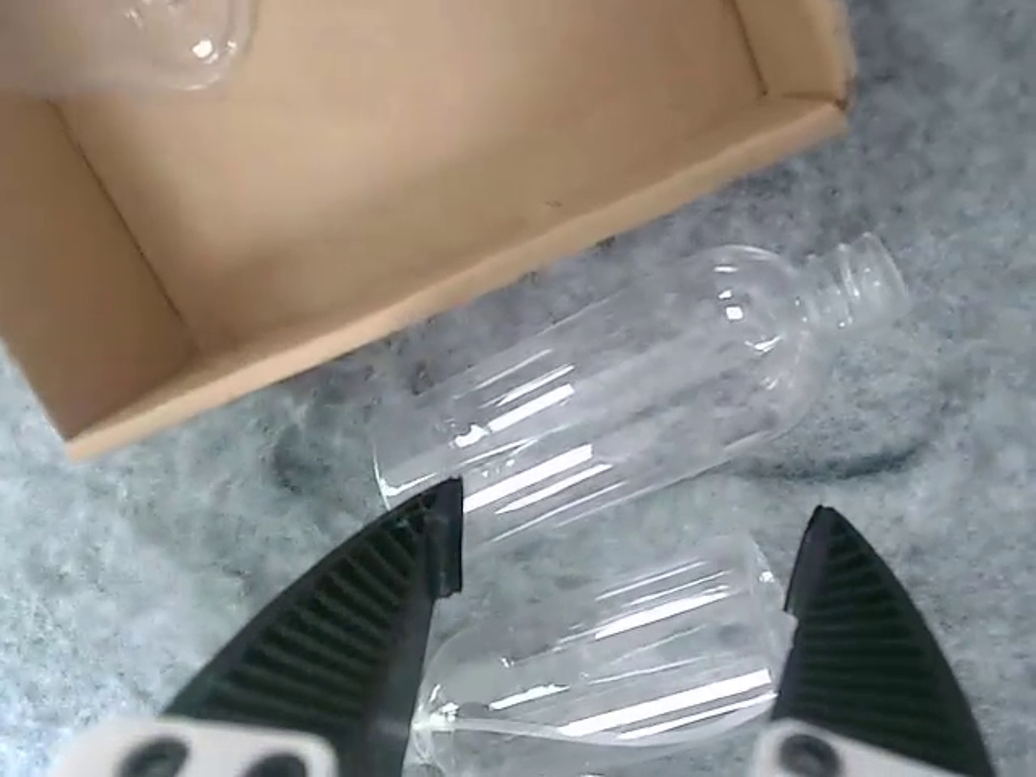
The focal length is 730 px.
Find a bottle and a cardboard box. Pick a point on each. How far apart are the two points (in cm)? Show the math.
Bottle: at (696, 365), depth ≈ 17.8 cm
Cardboard box: at (397, 154), depth ≈ 17.6 cm
Gap in the image plane ≈ 8.8 cm
Depth gap = 17.8 - 17.6 = 0.2 cm
Straight-line distance = sqrt(gap in the image plane^2 + depth gap^2) = sqrt(8.8^2 + 0.2^2) = 8.8 cm
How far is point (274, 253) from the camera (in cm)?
18.8
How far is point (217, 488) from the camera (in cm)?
21.2
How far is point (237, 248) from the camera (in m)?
0.19
